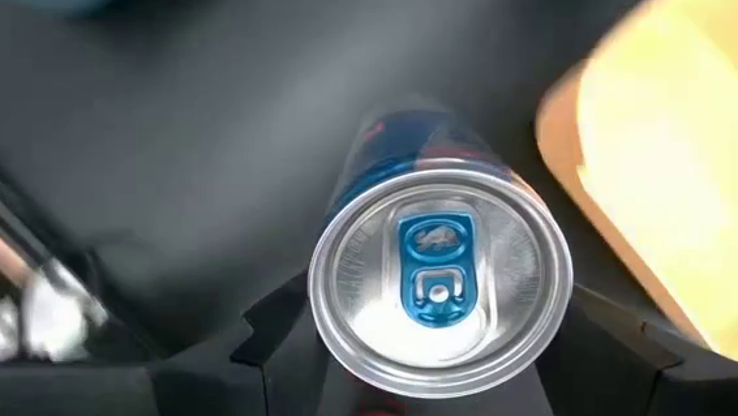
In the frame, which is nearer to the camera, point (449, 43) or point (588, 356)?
point (588, 356)

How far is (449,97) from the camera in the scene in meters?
0.33

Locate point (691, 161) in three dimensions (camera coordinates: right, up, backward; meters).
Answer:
(0.261, 0.038, -0.327)

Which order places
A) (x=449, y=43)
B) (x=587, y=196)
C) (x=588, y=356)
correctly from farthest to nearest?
(x=449, y=43) > (x=587, y=196) > (x=588, y=356)

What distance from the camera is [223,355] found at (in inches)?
2.44

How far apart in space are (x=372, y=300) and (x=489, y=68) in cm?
29.0

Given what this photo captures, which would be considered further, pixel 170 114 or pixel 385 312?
pixel 170 114

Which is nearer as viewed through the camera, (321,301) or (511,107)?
(321,301)

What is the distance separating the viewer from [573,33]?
0.32 meters

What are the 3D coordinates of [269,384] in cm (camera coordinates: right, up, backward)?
(-1.5, -2.6, -6.3)

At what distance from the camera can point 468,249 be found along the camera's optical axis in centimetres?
7.7

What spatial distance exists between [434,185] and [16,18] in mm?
402

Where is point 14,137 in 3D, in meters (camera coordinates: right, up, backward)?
(-0.277, 0.055, -0.343)

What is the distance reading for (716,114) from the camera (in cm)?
32.1

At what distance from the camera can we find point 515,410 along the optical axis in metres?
0.36

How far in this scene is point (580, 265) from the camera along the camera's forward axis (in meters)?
0.34

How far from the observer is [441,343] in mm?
81

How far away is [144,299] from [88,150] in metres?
0.13

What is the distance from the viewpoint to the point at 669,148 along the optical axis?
0.33 m

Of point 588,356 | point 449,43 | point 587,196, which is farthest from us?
point 449,43

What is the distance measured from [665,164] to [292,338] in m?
0.36

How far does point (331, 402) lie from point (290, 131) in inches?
9.21
